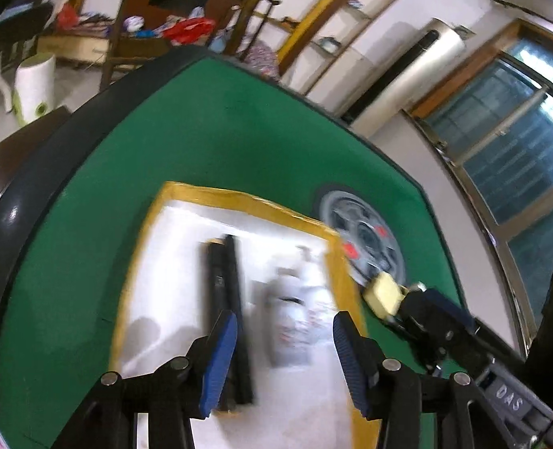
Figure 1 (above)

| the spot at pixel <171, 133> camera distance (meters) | 0.270 |
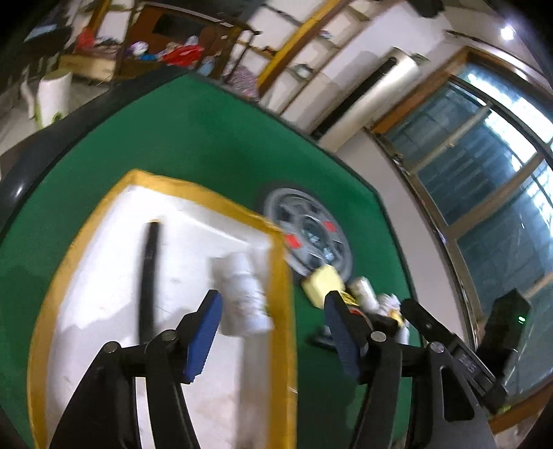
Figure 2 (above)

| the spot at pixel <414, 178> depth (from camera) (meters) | 1.368 |
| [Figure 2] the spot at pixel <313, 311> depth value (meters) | 0.261 |
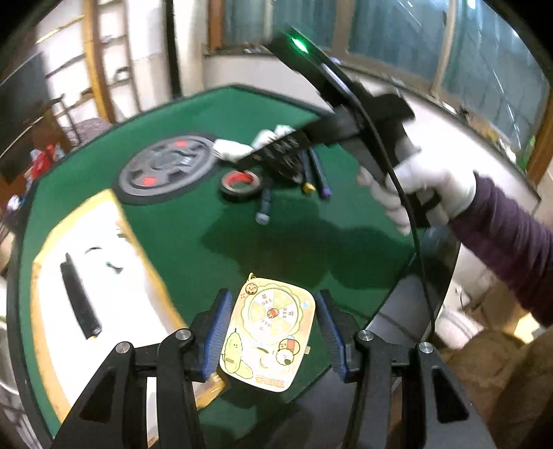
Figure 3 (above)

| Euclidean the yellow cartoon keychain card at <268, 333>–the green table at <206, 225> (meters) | 0.173 |
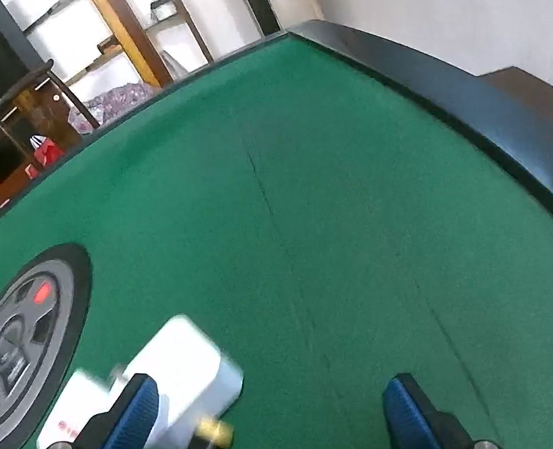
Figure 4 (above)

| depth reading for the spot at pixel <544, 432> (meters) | 0.083 |
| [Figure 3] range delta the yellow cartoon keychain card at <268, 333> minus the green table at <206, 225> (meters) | -0.137 |
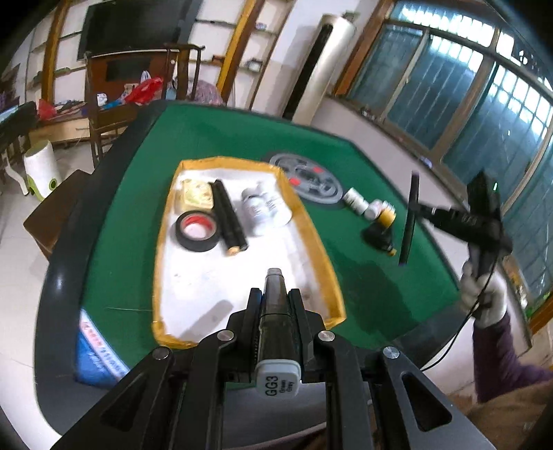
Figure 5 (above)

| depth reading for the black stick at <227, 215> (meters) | 0.290 |
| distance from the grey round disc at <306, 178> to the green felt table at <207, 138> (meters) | 0.261 |
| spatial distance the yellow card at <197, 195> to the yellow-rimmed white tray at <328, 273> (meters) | 0.206 |
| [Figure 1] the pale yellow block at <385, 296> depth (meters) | 0.284 |
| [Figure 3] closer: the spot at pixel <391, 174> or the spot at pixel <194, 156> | spot at pixel <391, 174> |
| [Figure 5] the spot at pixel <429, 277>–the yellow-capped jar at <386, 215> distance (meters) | 0.193 |
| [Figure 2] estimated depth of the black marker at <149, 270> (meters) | 0.153 |
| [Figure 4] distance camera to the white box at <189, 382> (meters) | 0.119 |
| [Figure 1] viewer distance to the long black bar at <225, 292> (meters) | 0.179 |
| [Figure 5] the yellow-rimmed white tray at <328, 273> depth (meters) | 0.239 |
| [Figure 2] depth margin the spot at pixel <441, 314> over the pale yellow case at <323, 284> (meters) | 0.610 |
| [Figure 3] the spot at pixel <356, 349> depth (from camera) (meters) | 0.073 |
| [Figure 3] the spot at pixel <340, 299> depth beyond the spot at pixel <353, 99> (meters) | 0.096 |
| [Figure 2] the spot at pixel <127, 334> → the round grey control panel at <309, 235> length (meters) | 0.286 |
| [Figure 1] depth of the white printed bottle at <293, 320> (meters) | 0.177 |
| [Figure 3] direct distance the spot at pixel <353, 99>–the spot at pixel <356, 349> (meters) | 0.139 |
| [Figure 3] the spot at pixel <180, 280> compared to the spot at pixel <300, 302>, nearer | spot at pixel <300, 302> |
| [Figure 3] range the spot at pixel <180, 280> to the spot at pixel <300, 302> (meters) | 0.142 |
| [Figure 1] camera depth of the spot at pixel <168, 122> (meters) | 0.278 |
